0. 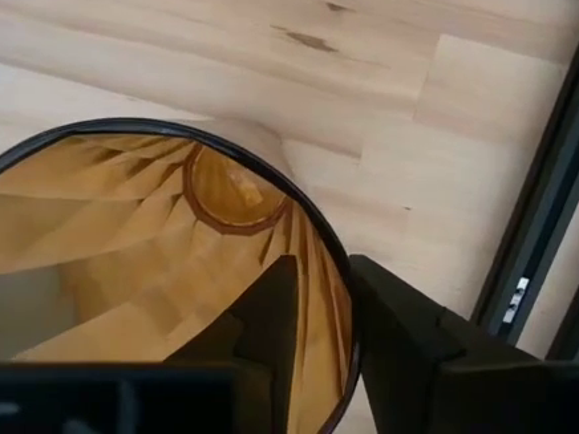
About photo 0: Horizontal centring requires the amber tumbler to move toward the right.
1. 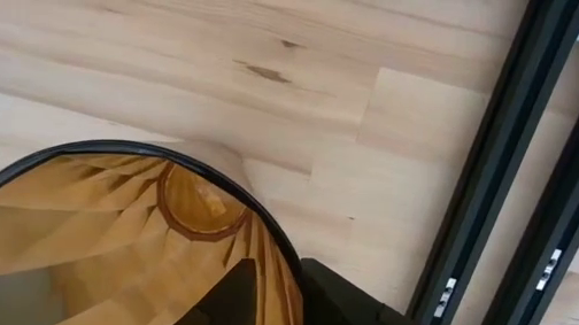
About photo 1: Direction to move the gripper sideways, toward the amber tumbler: left.
